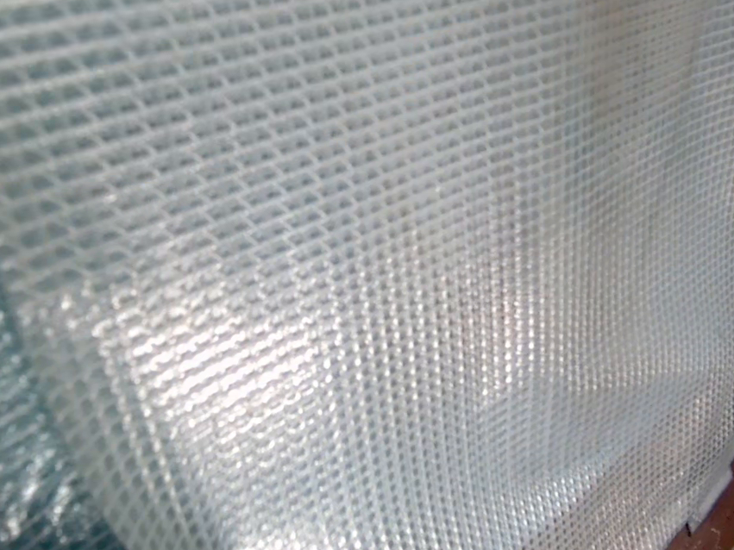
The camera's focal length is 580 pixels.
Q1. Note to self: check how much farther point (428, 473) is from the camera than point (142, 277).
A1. 5.2 centimeters

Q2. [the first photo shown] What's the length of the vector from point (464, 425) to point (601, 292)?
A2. 4.9 centimeters

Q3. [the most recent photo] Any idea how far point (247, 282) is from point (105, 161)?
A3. 2.6 centimeters

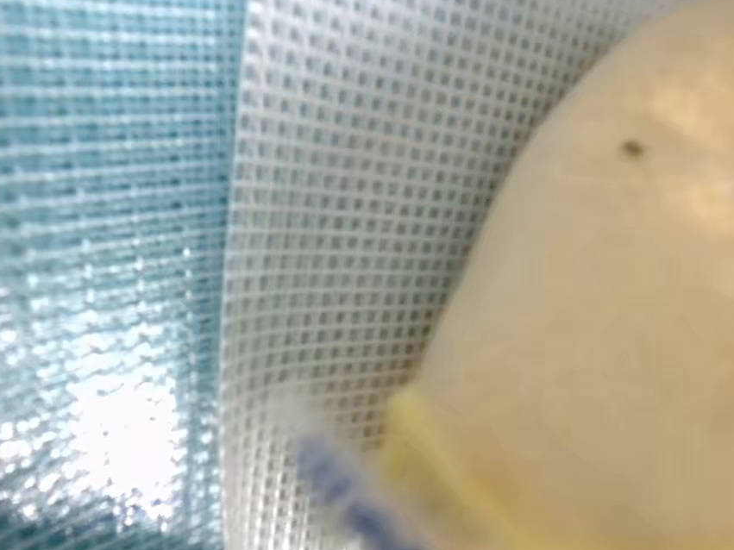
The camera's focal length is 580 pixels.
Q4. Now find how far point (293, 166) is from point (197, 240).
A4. 1.6 centimeters

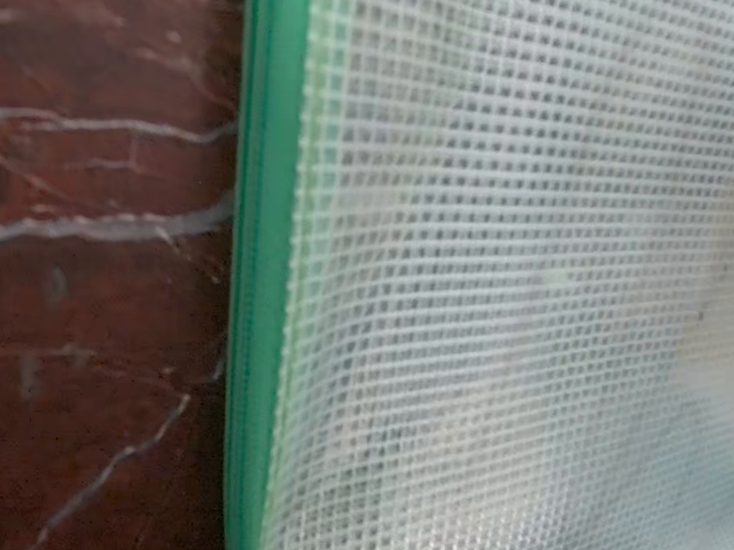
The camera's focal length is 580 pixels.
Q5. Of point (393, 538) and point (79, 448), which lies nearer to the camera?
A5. point (79, 448)

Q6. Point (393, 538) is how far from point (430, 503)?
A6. 0.9 centimeters

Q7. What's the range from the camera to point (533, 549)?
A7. 13.2 centimeters

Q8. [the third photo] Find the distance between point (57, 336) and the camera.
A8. 6.7 centimeters

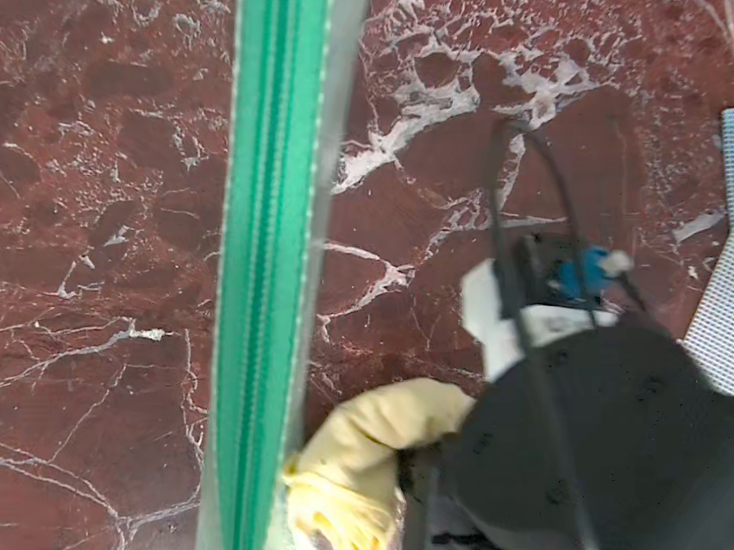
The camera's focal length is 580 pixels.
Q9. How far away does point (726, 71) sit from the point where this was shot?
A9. 41.6 centimeters

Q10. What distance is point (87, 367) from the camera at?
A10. 30.6 centimeters

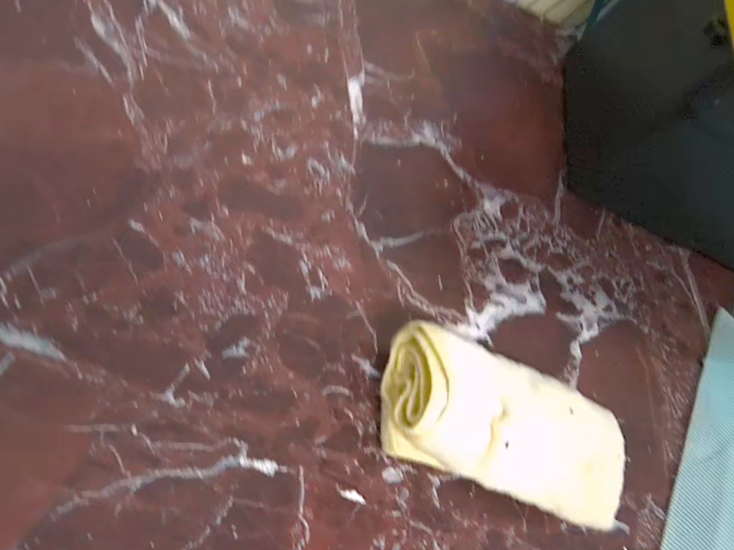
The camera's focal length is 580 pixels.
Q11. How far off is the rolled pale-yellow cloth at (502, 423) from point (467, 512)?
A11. 5.3 centimeters

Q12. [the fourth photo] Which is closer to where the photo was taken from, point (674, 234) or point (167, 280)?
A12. point (167, 280)

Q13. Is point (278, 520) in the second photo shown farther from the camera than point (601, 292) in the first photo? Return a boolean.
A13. false

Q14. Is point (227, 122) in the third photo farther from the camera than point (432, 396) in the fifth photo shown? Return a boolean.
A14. false

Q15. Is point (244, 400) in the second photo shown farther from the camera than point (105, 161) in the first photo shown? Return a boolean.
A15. true

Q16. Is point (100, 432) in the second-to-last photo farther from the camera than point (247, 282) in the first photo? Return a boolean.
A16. true

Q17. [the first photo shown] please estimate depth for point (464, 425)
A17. 12.4 centimeters

